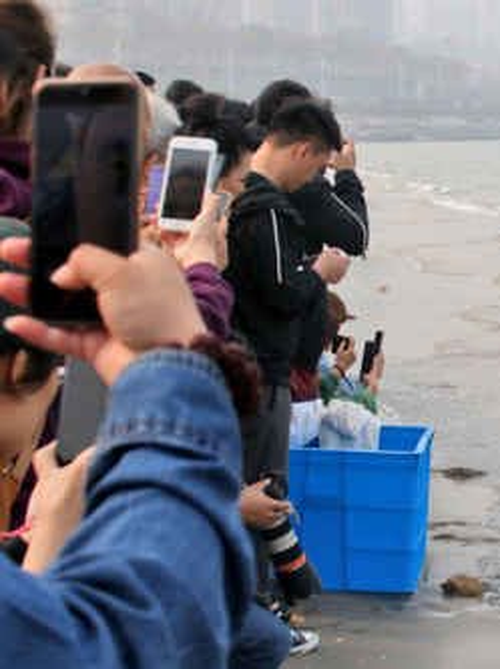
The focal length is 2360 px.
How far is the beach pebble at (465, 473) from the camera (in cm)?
1293.8
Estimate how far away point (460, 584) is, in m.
8.978
